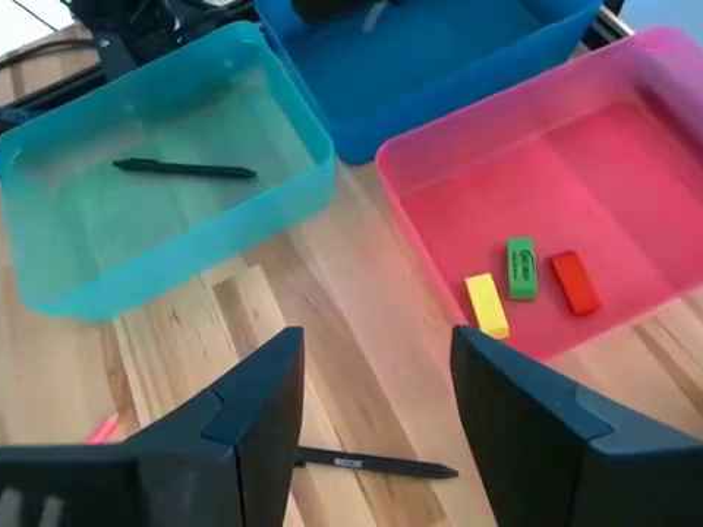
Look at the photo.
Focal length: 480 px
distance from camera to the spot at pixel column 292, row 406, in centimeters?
About 8.9 centimeters.
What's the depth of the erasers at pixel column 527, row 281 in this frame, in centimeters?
Approximately 35.7 centimeters.
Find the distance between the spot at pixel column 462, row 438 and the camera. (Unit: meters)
Looks like 0.327 meters.
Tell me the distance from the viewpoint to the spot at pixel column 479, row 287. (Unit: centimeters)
That's 35.9 centimeters.
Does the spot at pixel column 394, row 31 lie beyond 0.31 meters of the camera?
yes
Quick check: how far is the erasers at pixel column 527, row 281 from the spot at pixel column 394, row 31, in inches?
Roughly 11.7 inches in a straight line.
